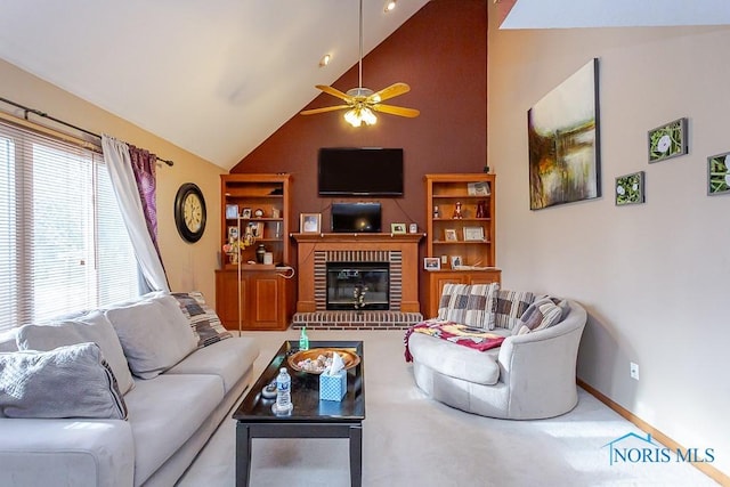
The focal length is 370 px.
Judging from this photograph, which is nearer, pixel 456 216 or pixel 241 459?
pixel 241 459

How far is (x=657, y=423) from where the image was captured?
2455 millimetres

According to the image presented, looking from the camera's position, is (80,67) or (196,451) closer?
(196,451)

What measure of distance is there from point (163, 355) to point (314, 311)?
129 inches

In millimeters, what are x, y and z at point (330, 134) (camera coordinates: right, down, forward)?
(-569, -1791, 5977)

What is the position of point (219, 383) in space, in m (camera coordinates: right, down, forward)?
(-0.97, 0.94, 2.45)

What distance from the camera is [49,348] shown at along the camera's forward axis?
187cm

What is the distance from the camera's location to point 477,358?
9.02 feet

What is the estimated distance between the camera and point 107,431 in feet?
4.89

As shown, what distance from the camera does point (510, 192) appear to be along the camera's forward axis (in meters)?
5.09

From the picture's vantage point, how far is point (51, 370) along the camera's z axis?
1.60 metres

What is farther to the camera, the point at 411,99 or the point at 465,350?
the point at 411,99

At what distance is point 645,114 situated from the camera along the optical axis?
2592 millimetres

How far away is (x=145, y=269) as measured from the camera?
3418 millimetres

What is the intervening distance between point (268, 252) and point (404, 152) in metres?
2.75

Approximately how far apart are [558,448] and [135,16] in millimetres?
4086

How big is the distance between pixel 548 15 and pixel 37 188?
329 centimetres

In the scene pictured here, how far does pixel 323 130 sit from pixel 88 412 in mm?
5098

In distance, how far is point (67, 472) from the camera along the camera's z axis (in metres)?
1.39

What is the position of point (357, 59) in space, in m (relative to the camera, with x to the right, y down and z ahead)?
(-0.12, -2.95, 5.88)

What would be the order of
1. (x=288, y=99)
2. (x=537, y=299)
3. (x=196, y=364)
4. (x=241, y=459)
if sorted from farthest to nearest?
(x=288, y=99) → (x=537, y=299) → (x=196, y=364) → (x=241, y=459)

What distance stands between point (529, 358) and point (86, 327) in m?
2.87

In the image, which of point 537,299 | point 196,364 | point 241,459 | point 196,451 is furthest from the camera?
point 537,299
